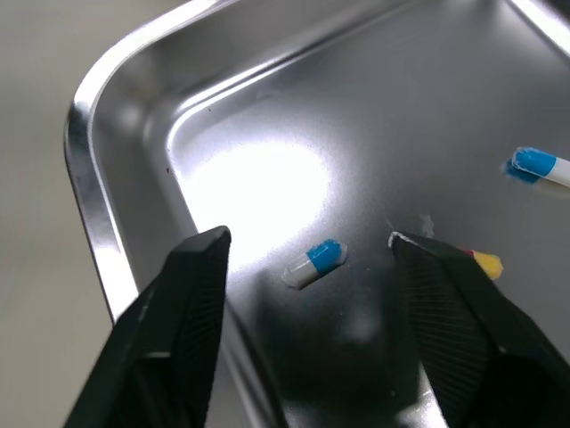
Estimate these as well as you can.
Report the longest visible dimension of the blue-white capsule.
2.5cm
